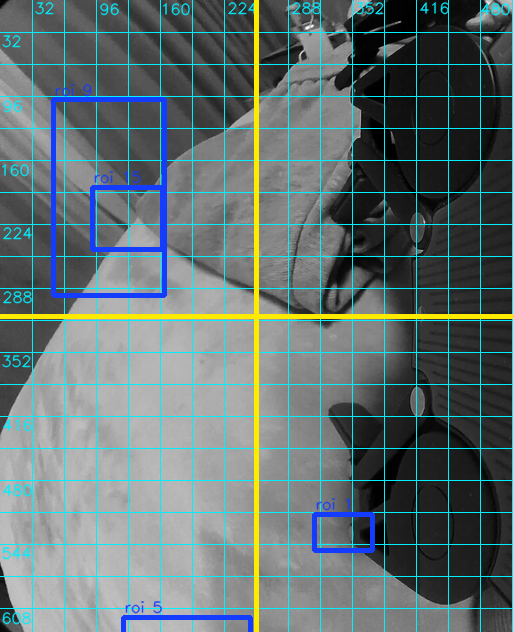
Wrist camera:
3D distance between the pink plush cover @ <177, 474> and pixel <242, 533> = 67 millimetres
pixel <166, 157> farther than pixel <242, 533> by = 1033 millimetres
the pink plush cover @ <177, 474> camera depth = 182 millimetres
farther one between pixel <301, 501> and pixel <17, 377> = pixel <17, 377>
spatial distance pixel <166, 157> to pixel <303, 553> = 1425 millimetres
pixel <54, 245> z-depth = 943 millimetres
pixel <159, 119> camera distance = 1071 millimetres
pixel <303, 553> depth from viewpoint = 118 millimetres
